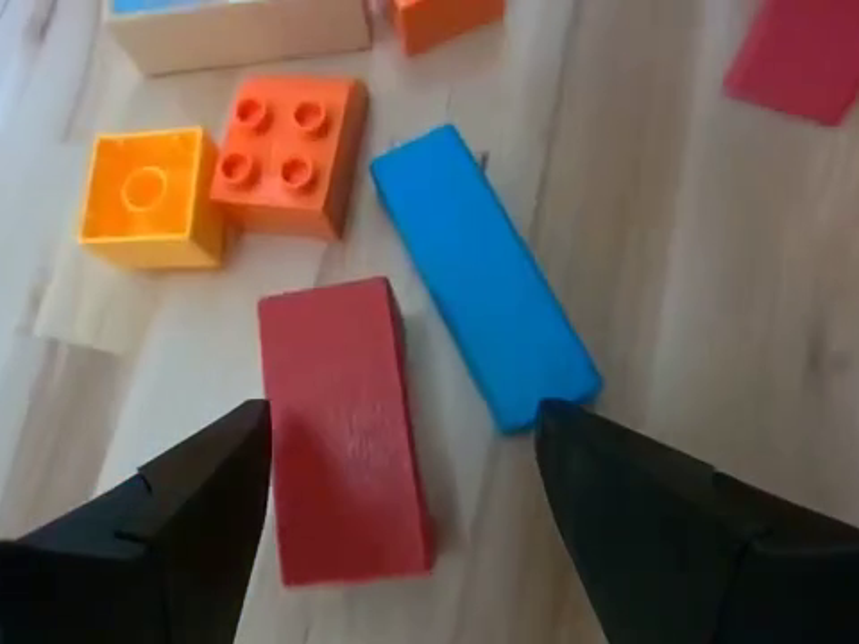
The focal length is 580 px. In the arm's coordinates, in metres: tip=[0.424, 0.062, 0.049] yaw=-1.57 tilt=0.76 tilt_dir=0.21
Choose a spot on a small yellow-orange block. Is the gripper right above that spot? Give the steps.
Small yellow-orange block: pixel (151, 217)
Spot straight below the gripper: (406, 434)
Offset right in the picture ~ -0.064 m
Offset up in the picture ~ 0.059 m
Picture right, in the arm's axes = (cos(yaw), sin(yaw)) = (cos(-1.57), sin(-1.57)) = (0.001, -1.000)
Picture up, in the arm's axes = (-sin(yaw), cos(yaw)) = (1.000, 0.001)
Move = offset right * picture right + offset up * picture up = -0.064 * (0.001, -1.000) + 0.059 * (1.000, 0.001) = (0.059, 0.064) m
New position = tip + move = (0.424, 0.062) + (0.059, 0.064) = (0.483, 0.126) m
Distance to move = sqrt(0.059**2 + 0.064**2) = 0.087 m
Lined up (within 0.02 m)? 0.087 >= 0.02, so no
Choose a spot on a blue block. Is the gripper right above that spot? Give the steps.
Blue block: pixel (500, 310)
Spot straight below the gripper: (406, 434)
Offset right in the picture ~ 0.022 m
Offset up in the picture ~ 0.029 m
Picture right, in the arm's axes = (cos(yaw), sin(yaw)) = (cos(-1.57), sin(-1.57)) = (0.001, -1.000)
Picture up, in the arm's axes = (-sin(yaw), cos(yaw)) = (1.000, 0.001)
Move = offset right * picture right + offset up * picture up = 0.022 * (0.001, -1.000) + 0.029 * (1.000, 0.001) = (0.029, -0.022) m
New position = tip + move = (0.424, 0.062) + (0.029, -0.022) = (0.453, 0.040) m
Distance to move = sqrt(0.029**2 + (-0.022)**2) = 0.036 m
Lined up (within 0.02 m)? 0.036 >= 0.02, so no
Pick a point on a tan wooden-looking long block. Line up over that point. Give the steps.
Tan wooden-looking long block: pixel (222, 34)
Spot straight below the gripper: (406, 434)
Offset right in the picture ~ -0.050 m
Offset up in the picture ~ 0.122 m
Picture right, in the arm's axes = (cos(yaw), sin(yaw)) = (cos(-1.57), sin(-1.57)) = (0.001, -1.000)
Picture up, in the arm's axes = (-sin(yaw), cos(yaw)) = (1.000, 0.001)
Move = offset right * picture right + offset up * picture up = -0.050 * (0.001, -1.000) + 0.122 * (1.000, 0.001) = (0.122, 0.050) m
New position = tip + move = (0.424, 0.062) + (0.122, 0.050) = (0.546, 0.112) m
Distance to move = sqrt(0.122**2 + 0.050**2) = 0.132 m
Lined up before moving (within 0.02 m)? 0.132 >= 0.02, so no
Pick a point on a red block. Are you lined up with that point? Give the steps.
Red block: pixel (353, 535)
Spot straight below the gripper: (406, 434)
Offset right in the picture ~ -0.011 m
Offset up in the picture ~ -0.019 m
Picture right, in the arm's axes = (cos(yaw), sin(yaw)) = (cos(-1.57), sin(-1.57)) = (0.001, -1.000)
Picture up, in the arm's axes = (-sin(yaw), cos(yaw)) = (1.000, 0.001)
Move = offset right * picture right + offset up * picture up = -0.011 * (0.001, -1.000) + (-0.019) * (1.000, 0.001) = (-0.019, 0.011) m
New position = tip + move = (0.424, 0.062) + (-0.019, 0.011) = (0.405, 0.073) m
Distance to move = sqrt((-0.019)**2 + 0.011**2) = 0.022 m
Lined up (within 0.02 m)? 0.022 >= 0.02, so no
